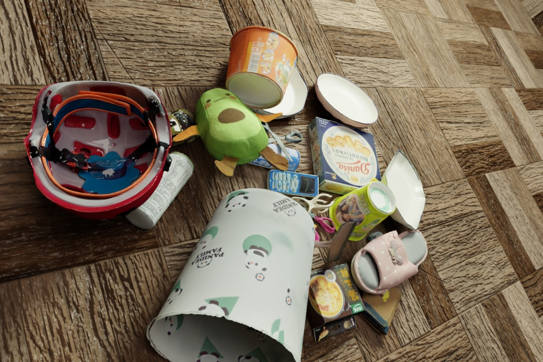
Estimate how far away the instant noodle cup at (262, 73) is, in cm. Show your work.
Edges: (262, 26), (262, 109)
Real span across the view ≈ 17.3 cm
Apparent span = 109 - 26 = 83 px
Focal length ≈ 460 px
Distance from the camera = focal length * real span / apparent span = 460 * 17.3 / 83 = 95.9 cm
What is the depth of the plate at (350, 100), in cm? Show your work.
Edges: (316, 79), (375, 122)
Real span across the view ≈ 18.9 cm
Apparent span = sqrt((375 - 316)^2 + (122 - 79)^2) = 73 px
Distance from the camera = focal length * real span / apparent span = 460 * 18.9 / 73 = 119.1 cm
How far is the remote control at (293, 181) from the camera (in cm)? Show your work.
Edges: (267, 179), (318, 187)
Real span across the view ≈ 11.2 cm
Apparent span = sqrt((318 - 267)^2 + (187 - 179)^2) = 52 px
Distance from the camera = focal length * real span / apparent span = 460 * 11.2 / 52 = 99.1 cm
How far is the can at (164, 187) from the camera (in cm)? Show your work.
Edges: (187, 156), (136, 226)
Real span across the view ≈ 15.3 cm
Apparent span = sqrt((187 - 136)^2 + (226 - 156)^2) = 87 px
Distance from the camera = focal length * real span / apparent span = 460 * 15.3 / 87 = 80.9 cm
